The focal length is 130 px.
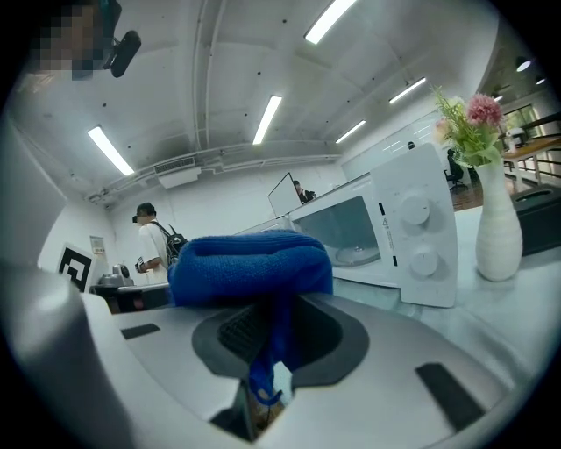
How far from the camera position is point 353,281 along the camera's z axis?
329 millimetres

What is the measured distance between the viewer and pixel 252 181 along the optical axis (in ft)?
12.349

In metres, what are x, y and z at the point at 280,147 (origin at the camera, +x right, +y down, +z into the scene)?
(-0.095, -2.428, 3.820)

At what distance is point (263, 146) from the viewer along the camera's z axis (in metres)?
3.585

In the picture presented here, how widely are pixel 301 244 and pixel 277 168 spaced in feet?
14.655

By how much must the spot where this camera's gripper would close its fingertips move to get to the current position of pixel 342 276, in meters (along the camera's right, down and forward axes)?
(0.177, 0.095, 0.241)

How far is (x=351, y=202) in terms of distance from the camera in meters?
0.267

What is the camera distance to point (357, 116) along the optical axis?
12.030ft

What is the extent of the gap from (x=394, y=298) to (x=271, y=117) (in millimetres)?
2852

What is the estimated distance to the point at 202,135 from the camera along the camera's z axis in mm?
2341

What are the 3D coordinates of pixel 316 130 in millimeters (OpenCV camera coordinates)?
(1228, -3452, 4150)

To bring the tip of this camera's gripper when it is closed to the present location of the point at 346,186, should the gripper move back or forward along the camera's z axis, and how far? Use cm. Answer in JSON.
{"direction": "forward", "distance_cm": 14.4}

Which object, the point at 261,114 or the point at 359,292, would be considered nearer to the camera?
the point at 359,292

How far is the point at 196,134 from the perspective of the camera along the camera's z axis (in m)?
2.127

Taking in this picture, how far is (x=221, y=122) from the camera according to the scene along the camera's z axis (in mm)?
2406

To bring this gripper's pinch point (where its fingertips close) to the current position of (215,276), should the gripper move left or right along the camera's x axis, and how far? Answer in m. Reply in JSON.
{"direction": "left", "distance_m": 0.034}

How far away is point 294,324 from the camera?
0.316ft

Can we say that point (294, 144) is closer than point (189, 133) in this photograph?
No

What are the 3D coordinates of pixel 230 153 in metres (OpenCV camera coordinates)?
(-1.358, -1.877, 3.078)

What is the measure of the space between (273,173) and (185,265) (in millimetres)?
4350

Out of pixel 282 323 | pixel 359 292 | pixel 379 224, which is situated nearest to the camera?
pixel 282 323

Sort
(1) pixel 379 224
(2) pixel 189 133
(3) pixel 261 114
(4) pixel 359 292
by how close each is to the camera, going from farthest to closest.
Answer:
(3) pixel 261 114 > (2) pixel 189 133 > (4) pixel 359 292 > (1) pixel 379 224

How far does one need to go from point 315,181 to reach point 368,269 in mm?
4830

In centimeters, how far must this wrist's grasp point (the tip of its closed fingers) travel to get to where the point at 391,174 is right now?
20.6

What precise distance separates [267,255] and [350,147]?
6151mm

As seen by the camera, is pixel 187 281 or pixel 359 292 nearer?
pixel 187 281

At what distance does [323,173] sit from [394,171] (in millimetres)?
5355
